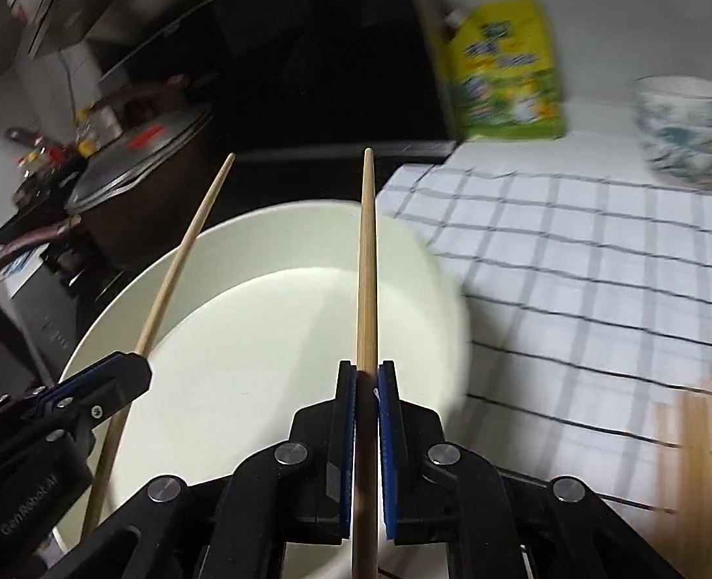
<question>Camera distance of point 534,471? I need it in cm. Tell me briefly.</question>
<answer>Point 534,471 lies at roughly 18.5cm from the camera.</answer>
<question>From where this photo was taken, how far away is point 253,229? I need it in cm. Tell me briefly.</question>
<answer>In camera coordinates, point 253,229 has a depth of 32.1cm.</answer>
<question>depth from camera for point 576,427
I need it in cm. Tell me briefly.</question>
<answer>The scene depth at point 576,427 is 19.3cm.</answer>
